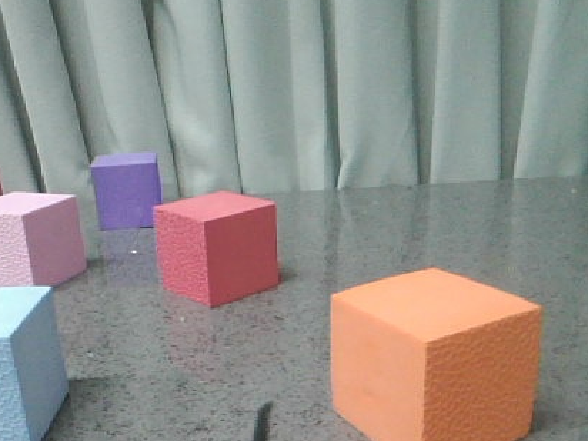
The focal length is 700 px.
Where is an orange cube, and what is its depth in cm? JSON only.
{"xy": [434, 364], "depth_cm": 26.1}
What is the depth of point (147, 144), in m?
0.751
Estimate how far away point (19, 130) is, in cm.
75.3
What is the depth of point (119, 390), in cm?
36.5
